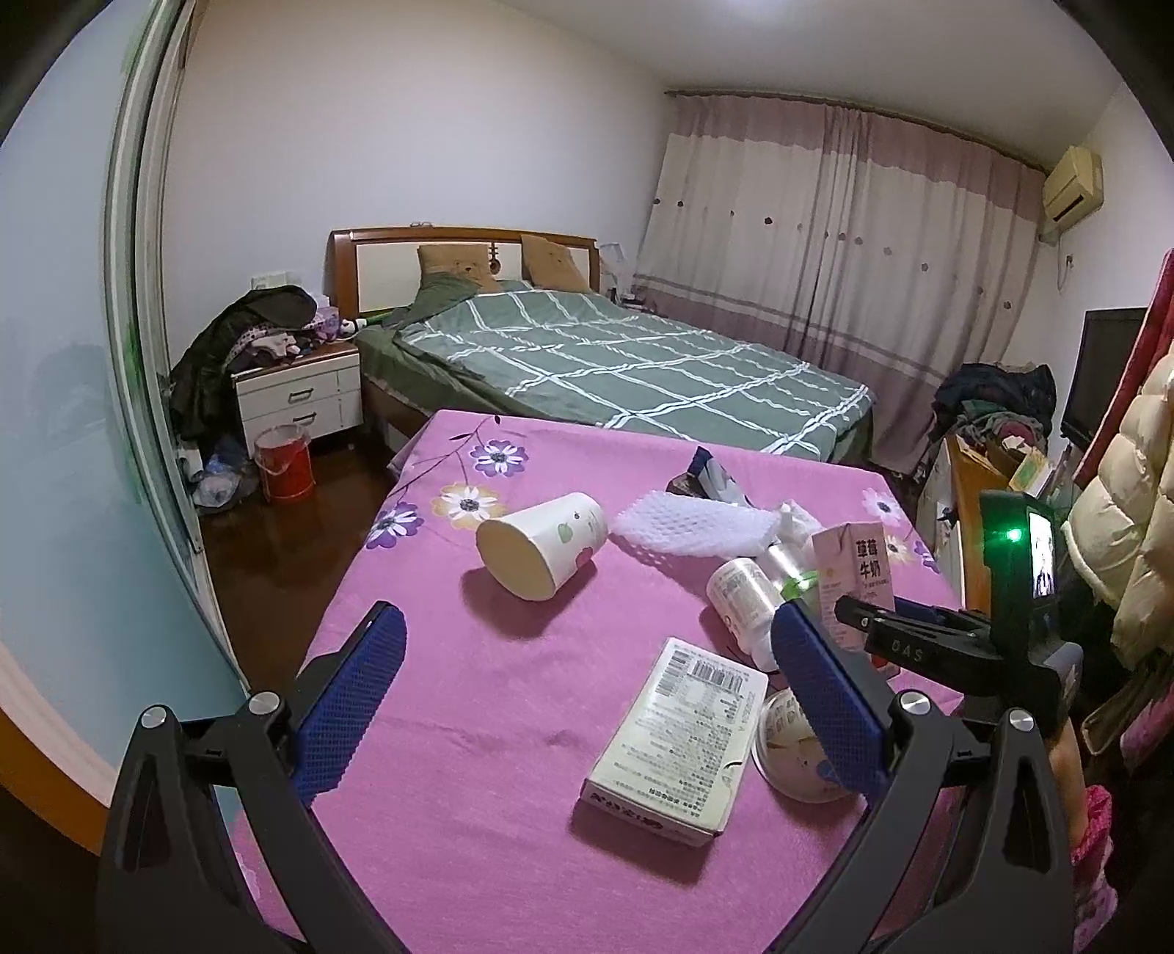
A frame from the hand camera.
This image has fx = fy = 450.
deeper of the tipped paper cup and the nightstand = The nightstand.
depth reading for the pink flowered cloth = 0.284 m.
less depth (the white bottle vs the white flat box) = The white flat box.
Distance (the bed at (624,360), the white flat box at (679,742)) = 1.652 m.
